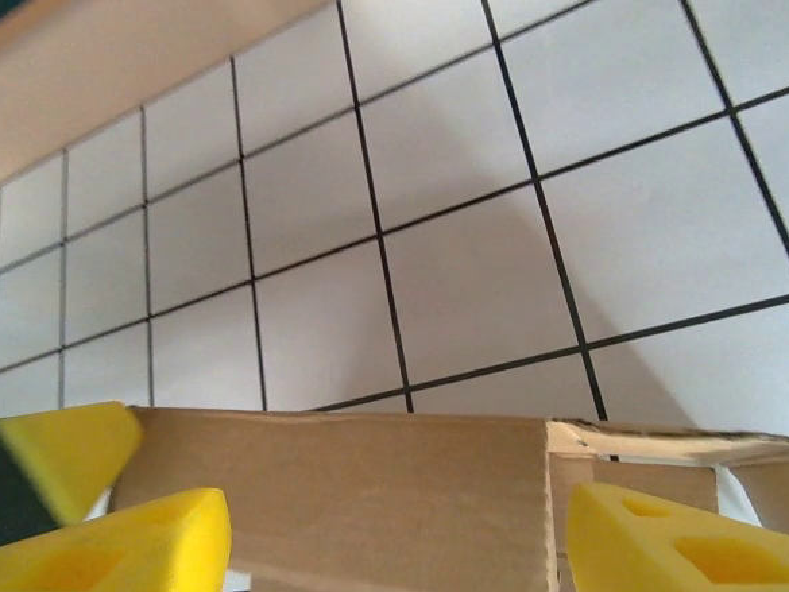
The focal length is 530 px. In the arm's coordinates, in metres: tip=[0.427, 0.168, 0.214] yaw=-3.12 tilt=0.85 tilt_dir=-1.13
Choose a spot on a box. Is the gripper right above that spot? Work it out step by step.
Box: at (379, 522)
Where the gripper would land: (464, 505)
Error right in the picture ≈ -0.023 m
Error up in the picture ≈ -0.005 m
Picture right, in the arm's axes = (cos(yaw), sin(yaw)) = (cos(-3.12), sin(-3.12)) = (-1.000, -0.022)
Picture up, in the arm's axes = (-sin(yaw), cos(yaw)) = (0.022, -1.000)
Move = error right · picture right + error up · picture up = -0.023 · (-1.000, -0.022) + (-0.005) · (0.022, -1.000) = (0.023, 0.006) m
Target = tip + move = (0.427, 0.168) + (0.023, 0.006) = (0.450, 0.174) m
Length of the move = √(0.023² + 0.006²) = 0.024 m
Lined up (within 0.02 m)? 0.024 ≥ 0.02, so no
